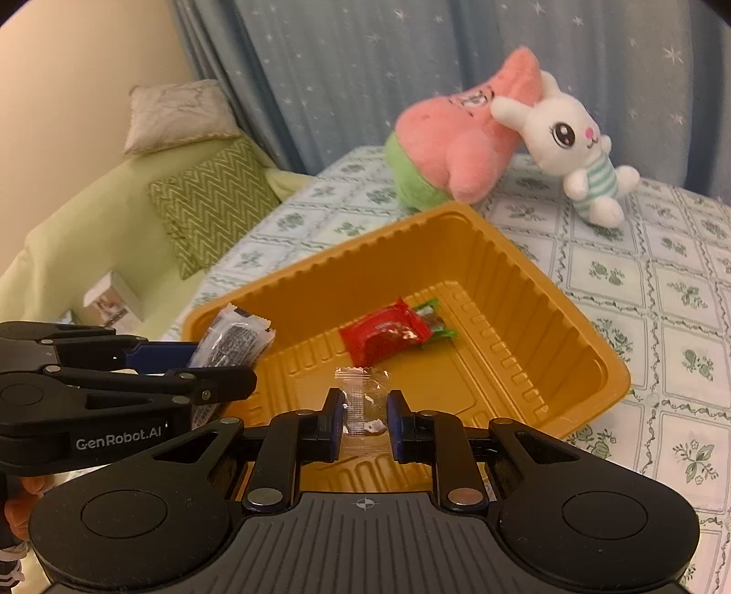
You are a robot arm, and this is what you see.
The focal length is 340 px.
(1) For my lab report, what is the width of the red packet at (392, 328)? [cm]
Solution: 3.6
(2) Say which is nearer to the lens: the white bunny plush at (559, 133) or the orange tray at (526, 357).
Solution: orange tray
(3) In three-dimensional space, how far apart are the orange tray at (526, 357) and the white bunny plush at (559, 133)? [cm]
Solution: 23.8
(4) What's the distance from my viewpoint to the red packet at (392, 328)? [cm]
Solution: 25.7
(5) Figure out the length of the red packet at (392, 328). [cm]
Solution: 6.2
